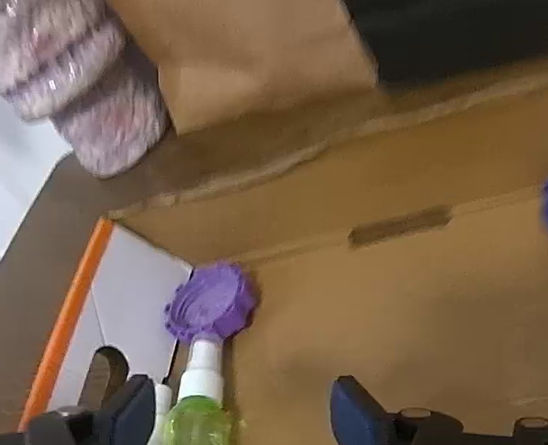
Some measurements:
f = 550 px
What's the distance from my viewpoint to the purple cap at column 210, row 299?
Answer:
Roughly 12.0 inches
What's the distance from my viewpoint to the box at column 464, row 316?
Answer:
Roughly 9.7 inches
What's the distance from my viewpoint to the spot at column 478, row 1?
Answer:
Roughly 12.8 inches
